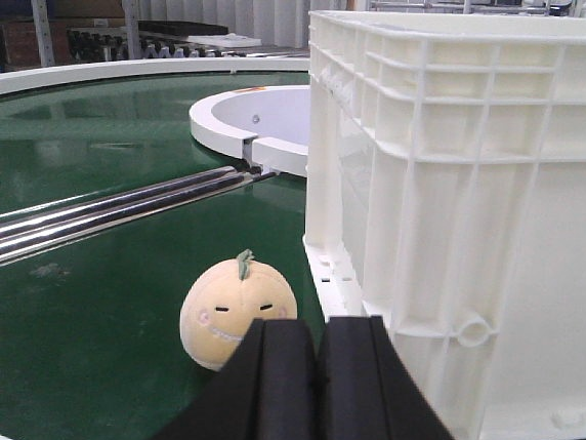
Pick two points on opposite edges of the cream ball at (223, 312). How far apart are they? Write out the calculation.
True span ≈ 7.9 cm
Edges: (181, 341), (281, 274)
Apparent span = sqrt((281 - 181)^2 + (341 - 274)^2) = 120 px
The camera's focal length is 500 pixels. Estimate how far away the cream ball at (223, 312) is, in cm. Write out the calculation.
Depth = focal length * true span / apparent span = 500 * 7.9 / 120 = 32.9 cm
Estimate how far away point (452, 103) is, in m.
0.21
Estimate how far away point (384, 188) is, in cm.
24.3
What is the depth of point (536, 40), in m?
0.20
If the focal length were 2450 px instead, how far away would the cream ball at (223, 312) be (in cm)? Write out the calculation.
Depth = focal length * true span / apparent span = 2450 * 7.9 / 120 = 161.3 cm
